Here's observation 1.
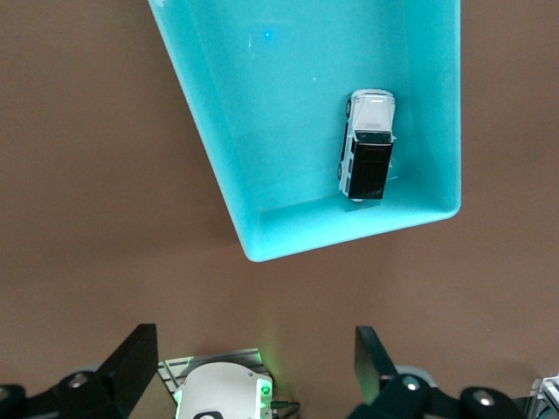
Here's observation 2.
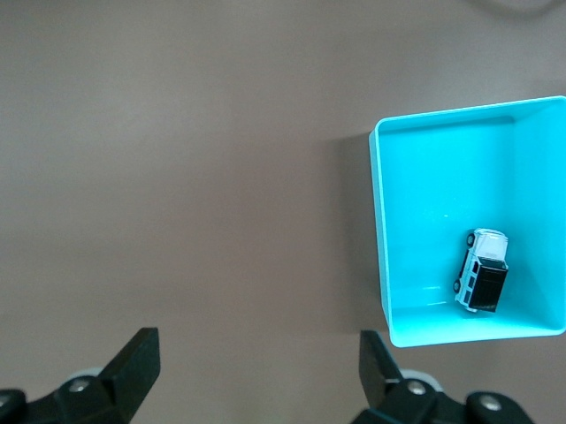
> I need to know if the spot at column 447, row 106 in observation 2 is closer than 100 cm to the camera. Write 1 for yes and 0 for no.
1
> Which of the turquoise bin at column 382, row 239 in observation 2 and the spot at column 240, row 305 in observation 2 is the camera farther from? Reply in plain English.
That would be the spot at column 240, row 305 in observation 2.
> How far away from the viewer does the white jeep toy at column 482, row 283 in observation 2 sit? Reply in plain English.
Roughly 51.5 cm.
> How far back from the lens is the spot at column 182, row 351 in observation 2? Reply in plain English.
Looks like 61.9 cm.
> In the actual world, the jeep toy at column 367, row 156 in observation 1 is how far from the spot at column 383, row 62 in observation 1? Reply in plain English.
About 11.1 cm, straight-line.
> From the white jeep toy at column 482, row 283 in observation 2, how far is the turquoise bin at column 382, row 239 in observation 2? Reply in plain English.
Roughly 17.2 cm in a straight line.
